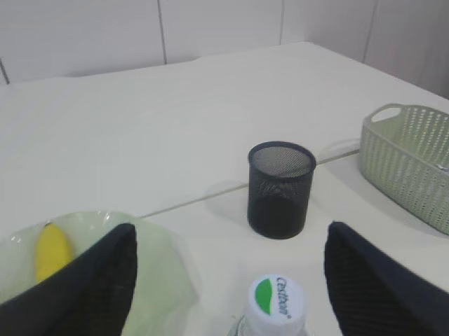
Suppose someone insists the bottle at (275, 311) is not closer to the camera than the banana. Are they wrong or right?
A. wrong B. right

A. wrong

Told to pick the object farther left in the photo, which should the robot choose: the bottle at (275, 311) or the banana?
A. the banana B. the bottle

A. the banana

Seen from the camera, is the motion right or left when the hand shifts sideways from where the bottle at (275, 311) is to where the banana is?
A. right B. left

B. left

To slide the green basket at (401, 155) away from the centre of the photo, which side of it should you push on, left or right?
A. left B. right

A. left

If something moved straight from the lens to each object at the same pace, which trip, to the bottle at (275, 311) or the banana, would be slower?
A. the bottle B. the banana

B. the banana

